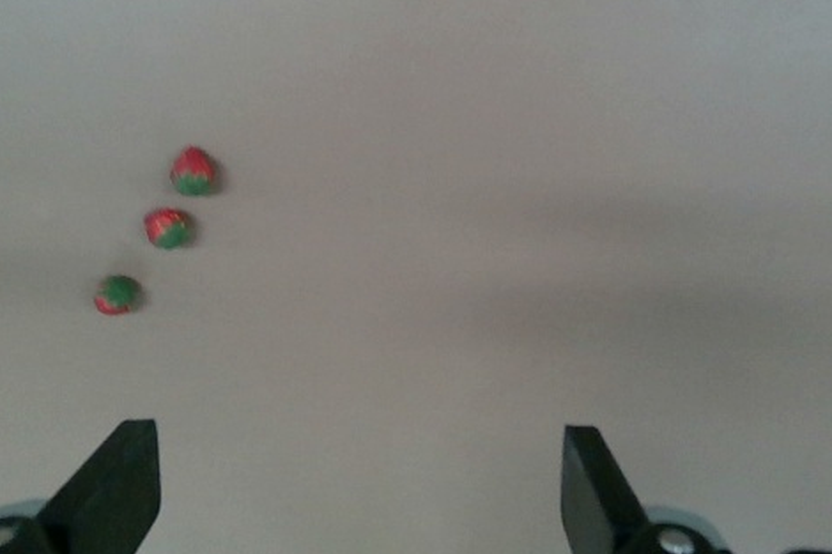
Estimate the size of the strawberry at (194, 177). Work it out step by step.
Real size ~ 3.8 cm
Edges: (194, 147), (194, 195)
Size in the image = 195 - 147 = 48 px
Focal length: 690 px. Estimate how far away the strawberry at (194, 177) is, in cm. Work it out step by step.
Depth = focal length * real size / size in the image = 690 * 3.8 / 48 = 54.6 cm
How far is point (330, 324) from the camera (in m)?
0.585
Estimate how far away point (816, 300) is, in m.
0.584
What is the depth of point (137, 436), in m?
0.140
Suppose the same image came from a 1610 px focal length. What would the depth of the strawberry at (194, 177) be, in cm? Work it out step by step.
Depth = focal length * real size / size in the image = 1610 * 3.8 / 48 = 127.5 cm
